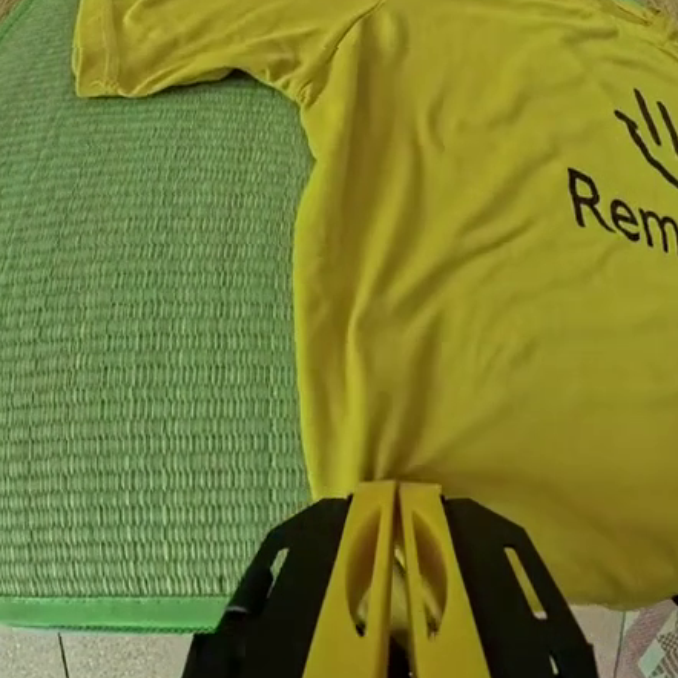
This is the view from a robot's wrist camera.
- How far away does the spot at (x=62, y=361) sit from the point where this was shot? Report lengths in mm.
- Depth: 178 mm.
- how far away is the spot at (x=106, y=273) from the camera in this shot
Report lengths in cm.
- That's 19.3 cm.
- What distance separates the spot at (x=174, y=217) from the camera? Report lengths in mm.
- About 206 mm from the camera.
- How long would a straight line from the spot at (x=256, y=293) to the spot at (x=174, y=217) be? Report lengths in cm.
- ~5.7 cm
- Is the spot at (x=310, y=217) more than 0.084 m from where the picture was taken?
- Yes
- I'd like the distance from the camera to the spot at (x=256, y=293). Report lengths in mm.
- That's 202 mm.
